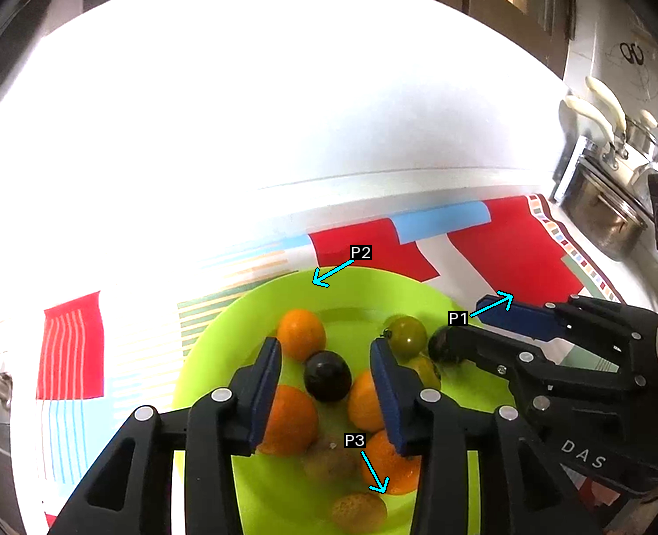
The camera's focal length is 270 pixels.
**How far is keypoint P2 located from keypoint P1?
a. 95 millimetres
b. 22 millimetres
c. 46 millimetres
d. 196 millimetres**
d

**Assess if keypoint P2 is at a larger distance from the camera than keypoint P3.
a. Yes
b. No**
a

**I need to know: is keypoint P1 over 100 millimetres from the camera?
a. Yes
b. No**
a

